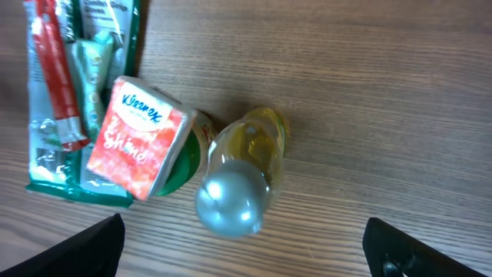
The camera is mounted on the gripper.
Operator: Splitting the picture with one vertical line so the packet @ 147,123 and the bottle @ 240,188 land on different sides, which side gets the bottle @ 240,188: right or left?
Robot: right
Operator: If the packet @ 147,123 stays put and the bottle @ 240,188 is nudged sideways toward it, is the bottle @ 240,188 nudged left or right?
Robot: left
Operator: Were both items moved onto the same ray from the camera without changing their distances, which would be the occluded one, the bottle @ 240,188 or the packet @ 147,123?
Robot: the packet
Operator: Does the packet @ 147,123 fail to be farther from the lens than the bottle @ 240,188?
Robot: no
